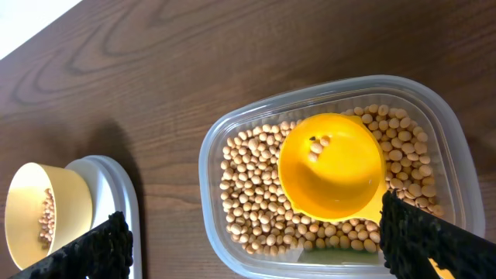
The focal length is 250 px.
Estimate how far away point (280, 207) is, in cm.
18.0
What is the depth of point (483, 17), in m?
0.177
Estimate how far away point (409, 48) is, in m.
0.196
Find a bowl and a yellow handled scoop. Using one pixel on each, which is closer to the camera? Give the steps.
Bowl: at (27, 201), depth ≈ 31.3 cm
Yellow handled scoop: at (329, 167), depth ≈ 17.6 cm
Compare the depths: 17.6 < 31.3
Closer: yellow handled scoop
